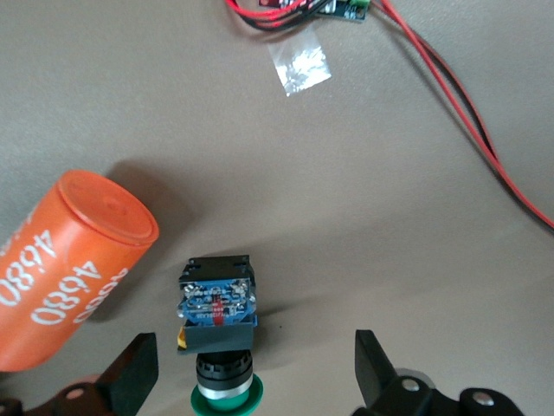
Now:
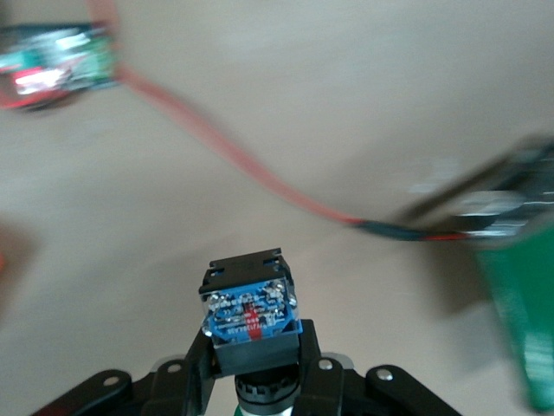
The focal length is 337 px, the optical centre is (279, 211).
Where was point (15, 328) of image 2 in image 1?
[148, 314]
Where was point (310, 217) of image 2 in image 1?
[538, 234]
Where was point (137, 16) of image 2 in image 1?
out of view
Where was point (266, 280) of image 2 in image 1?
moved
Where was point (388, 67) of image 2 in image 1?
out of view
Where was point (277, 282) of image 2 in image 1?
moved
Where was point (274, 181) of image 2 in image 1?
[513, 180]
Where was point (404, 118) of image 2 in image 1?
out of view
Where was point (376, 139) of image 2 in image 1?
out of view
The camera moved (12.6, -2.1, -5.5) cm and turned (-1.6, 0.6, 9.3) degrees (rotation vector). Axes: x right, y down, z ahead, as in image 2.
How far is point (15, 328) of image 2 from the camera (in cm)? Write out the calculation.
Match in image 1: (148, 314)
Lens distortion: small
With the camera's turn undone = (148, 314) rotated by (1.6, -0.6, -9.3) degrees = (163, 324)
Shift in x = 163 − 15 = 148 px
Pixels from centre = 163 − 279 = -116 px
Depth = (focal length × move right − pixels from centre × move ahead) / shift = (337 × 12.6 − (-116) × (-5.5)) / 148 = (4246.2 − 638) / 148 = 3608.2 / 148 = 24.4 cm
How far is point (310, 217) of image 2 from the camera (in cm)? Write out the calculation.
Match in image 1: (538, 234)
Lens distortion: small
With the camera's turn undone = (538, 234) rotated by (1.6, -0.6, -9.3) degrees = (532, 183)
Shift in x = 532 − 310 = 222 px
Pixels from centre = 532 − 279 = 253 px
Depth = (focal length × move right − pixels from centre × move ahead) / shift = (337 × 12.6 − 253 × (-5.5)) / 222 = (4246.2 − (-1391.5)) / 222 = 5637.7 / 222 = 25.4 cm
